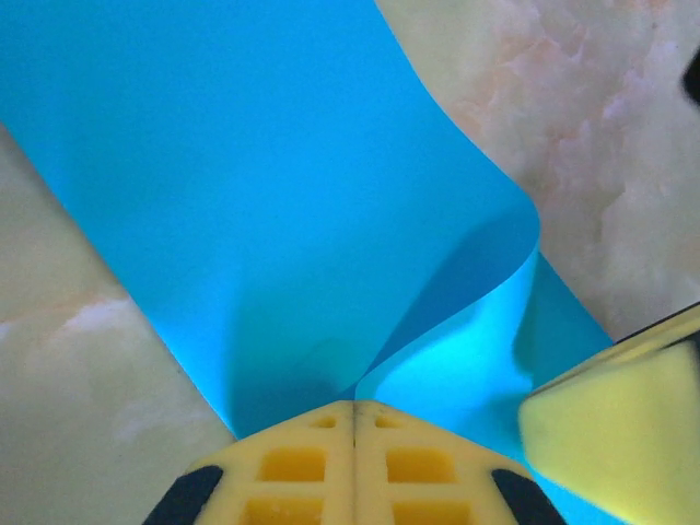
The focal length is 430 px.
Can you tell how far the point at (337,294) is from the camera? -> That's 10.1 centimeters.
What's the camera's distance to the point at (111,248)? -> I'd estimate 8.6 centimeters.
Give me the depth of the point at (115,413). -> About 8.1 centimeters from the camera.
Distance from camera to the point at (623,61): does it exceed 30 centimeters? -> nope
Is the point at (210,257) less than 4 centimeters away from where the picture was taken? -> nope
